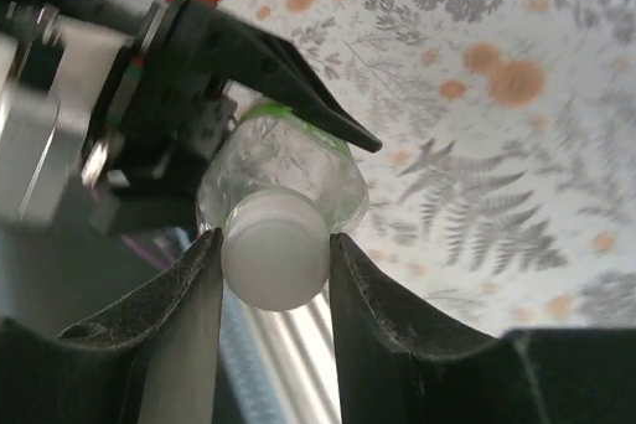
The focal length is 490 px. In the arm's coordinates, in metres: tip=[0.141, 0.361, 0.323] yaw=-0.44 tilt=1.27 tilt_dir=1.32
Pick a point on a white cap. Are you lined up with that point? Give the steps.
White cap: pixel (275, 247)
Spot straight below the gripper: (276, 240)
Gap right in the picture ≈ 0.005 m
Gap up in the picture ≈ -0.004 m
Picture right, in the arm's axes = (cos(yaw), sin(yaw)) = (cos(-0.44), sin(-0.44)) = (0.905, -0.426)
Picture up, in the arm's axes = (-sin(yaw), cos(yaw)) = (0.426, 0.905)
Move = gap right · picture right + gap up · picture up = 0.005 · (0.905, -0.426) + (-0.004) · (0.426, 0.905) = (0.003, -0.006) m
Goal = tip + move = (0.141, 0.361) + (0.003, -0.006) = (0.144, 0.355) m
Length of the move = √(0.003² + (-0.006)²) = 0.007 m
Lined up (within 0.02 m)? 0.007 < 0.02, so yes
